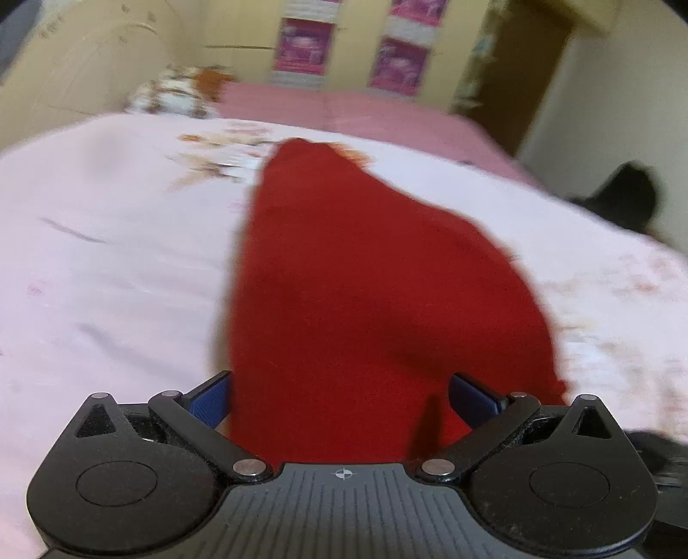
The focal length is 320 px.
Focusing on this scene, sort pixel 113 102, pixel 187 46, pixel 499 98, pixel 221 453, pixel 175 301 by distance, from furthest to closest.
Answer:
pixel 499 98
pixel 187 46
pixel 113 102
pixel 175 301
pixel 221 453

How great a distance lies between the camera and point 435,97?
2.159m

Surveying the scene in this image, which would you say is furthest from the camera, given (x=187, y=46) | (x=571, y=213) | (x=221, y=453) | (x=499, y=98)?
(x=499, y=98)

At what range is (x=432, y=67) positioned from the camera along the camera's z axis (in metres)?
1.961

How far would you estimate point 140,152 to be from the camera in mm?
297

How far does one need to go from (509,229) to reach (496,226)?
0.075 feet

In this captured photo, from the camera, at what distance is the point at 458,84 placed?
6.775 ft

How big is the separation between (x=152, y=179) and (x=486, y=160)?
1419 mm

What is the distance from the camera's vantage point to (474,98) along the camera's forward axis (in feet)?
8.211

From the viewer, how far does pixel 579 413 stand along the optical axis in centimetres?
7.3

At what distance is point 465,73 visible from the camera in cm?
198.4

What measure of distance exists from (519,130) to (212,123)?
3.517 m

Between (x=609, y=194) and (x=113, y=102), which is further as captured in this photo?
(x=609, y=194)

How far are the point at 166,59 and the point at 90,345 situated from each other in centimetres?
187.0

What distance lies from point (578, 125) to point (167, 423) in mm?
3615

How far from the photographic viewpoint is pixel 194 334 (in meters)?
0.179

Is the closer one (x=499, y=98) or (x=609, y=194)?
(x=609, y=194)

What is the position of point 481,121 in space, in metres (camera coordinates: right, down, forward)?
(1.380, -1.791, 2.694)

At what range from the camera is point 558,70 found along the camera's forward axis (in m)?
2.157

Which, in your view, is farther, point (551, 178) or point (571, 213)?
point (551, 178)

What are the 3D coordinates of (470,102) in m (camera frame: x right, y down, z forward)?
(1.156, -1.817, 2.409)

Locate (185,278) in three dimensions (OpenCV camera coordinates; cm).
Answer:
(-11.0, -1.4, 20.4)

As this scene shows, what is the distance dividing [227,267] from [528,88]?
3.612 meters
